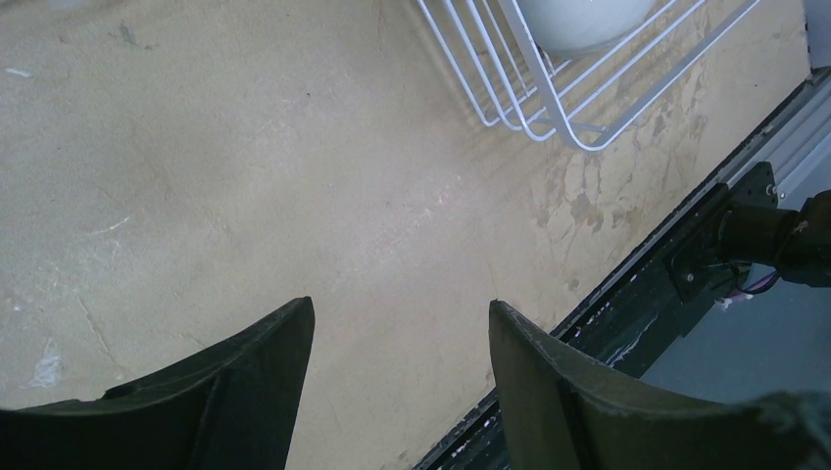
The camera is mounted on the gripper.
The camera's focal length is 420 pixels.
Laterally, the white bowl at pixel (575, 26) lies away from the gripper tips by 11.1 cm right.
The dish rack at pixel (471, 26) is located 24.9 cm from the end effector's fingertips.
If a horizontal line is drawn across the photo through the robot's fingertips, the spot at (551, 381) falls below it.
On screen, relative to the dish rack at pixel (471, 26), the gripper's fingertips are lower.
